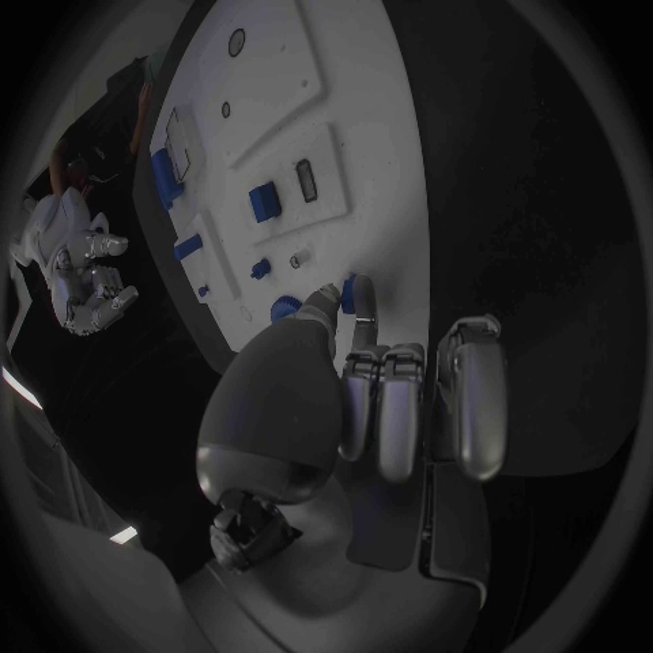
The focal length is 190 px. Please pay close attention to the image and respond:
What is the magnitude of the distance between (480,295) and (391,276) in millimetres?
70

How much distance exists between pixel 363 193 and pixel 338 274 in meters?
0.058

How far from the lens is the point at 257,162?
13.1 cm

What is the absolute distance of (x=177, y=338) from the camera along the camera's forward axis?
987 millimetres

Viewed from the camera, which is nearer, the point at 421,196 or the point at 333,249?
the point at 421,196

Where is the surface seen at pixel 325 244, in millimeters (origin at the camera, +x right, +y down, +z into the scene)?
(-3, -54, 145)

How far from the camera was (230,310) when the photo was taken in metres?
0.284

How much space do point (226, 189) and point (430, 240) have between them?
19.9 centimetres

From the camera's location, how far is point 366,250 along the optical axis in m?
0.132

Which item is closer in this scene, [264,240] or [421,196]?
[421,196]

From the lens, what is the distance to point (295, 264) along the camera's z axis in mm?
151

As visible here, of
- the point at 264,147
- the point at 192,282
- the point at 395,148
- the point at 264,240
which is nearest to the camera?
the point at 395,148

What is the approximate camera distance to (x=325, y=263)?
0.506ft

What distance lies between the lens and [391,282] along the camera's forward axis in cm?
13.5

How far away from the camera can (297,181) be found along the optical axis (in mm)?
119

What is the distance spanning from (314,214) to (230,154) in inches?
3.96

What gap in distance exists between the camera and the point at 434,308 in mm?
132

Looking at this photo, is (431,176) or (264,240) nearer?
(431,176)

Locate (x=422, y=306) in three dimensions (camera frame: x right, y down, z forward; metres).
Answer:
(0.071, -0.013, 0.132)

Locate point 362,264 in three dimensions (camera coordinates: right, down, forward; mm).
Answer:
(25, -39, 139)

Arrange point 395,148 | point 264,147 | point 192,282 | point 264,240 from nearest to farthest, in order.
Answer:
point 395,148 < point 264,147 < point 264,240 < point 192,282

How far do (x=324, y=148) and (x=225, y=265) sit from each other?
181 mm

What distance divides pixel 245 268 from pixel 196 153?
0.129m
